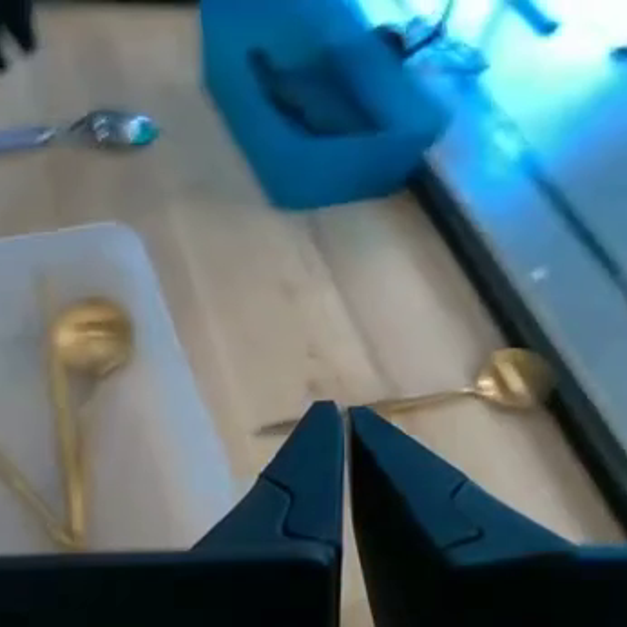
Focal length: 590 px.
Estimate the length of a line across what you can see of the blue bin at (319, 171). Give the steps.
Real size: about 16.5 cm
Edges: (216, 104), (439, 104)
Size in pixels = 439 - 216 = 223 px
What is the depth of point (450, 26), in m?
2.602
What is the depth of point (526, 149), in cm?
214.4
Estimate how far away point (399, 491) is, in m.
0.071
